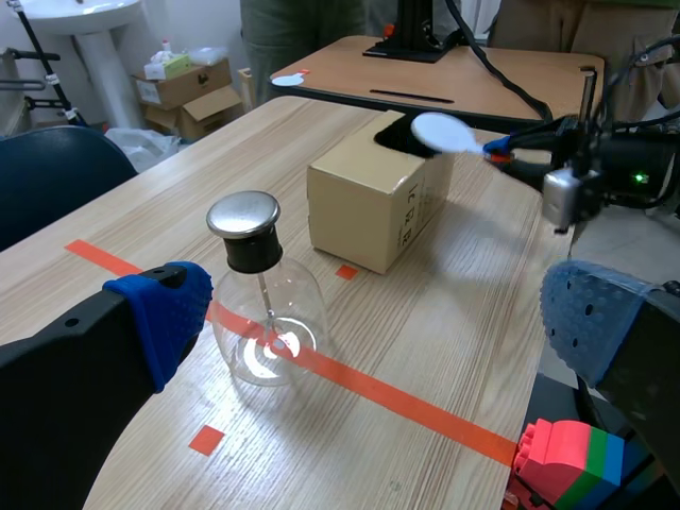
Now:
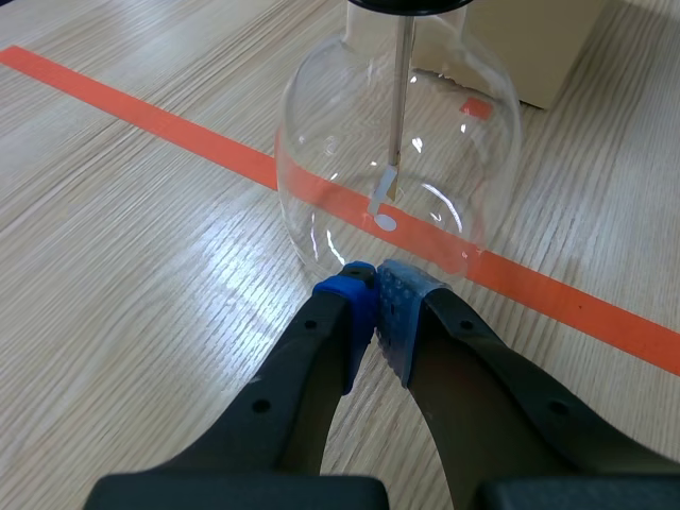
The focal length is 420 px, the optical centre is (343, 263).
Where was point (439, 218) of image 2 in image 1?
[307, 341]
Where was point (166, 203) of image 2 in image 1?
hidden
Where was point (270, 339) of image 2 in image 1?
[208, 407]
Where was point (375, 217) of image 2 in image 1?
[273, 341]
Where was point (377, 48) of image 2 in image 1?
[243, 281]
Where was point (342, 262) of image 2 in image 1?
[251, 369]
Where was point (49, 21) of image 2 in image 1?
[100, 223]
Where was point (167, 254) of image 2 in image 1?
hidden
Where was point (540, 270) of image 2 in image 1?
[357, 368]
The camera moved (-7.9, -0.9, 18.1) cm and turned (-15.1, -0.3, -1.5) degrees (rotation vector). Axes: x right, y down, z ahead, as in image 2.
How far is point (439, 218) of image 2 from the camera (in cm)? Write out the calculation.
Same point in image 1: (307, 341)
Lens distortion: small
Corrected for the turn = (307, 341) rotated by (15.1, 0.3, 1.5) degrees = (309, 228)
Shift in x = 309 − 439 = -130 px
Pixels from centre = 309 − 343 = -34 px
Depth = (focal length × move right − pixels from centre × move ahead) ÷ shift = (420 × (-7.9) − (-34) × 18.1) ÷ (-130) = (-3318 − (-615.4)) ÷ (-130) = -2702.6 ÷ (-130) = 20.8 cm
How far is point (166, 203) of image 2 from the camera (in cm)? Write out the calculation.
Same point in image 1: hidden, so can't triangulate
Depth ≈ 21.8 cm
